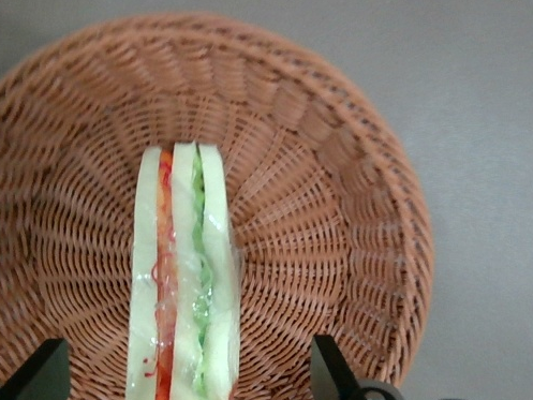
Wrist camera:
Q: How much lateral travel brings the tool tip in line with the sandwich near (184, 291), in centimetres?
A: left by 1.7cm
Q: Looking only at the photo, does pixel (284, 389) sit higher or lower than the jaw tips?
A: lower
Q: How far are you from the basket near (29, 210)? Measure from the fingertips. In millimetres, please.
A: 184mm
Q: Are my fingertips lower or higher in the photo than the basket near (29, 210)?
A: lower
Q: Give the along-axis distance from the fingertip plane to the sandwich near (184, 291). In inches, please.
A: 1.5in
